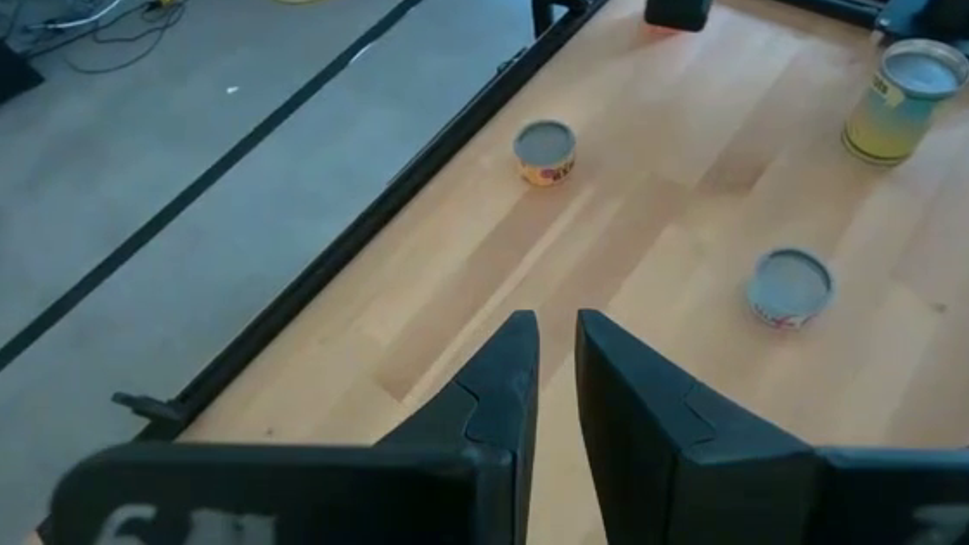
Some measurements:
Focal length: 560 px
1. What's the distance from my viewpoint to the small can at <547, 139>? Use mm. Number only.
594
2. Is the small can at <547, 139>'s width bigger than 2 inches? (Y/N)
Y
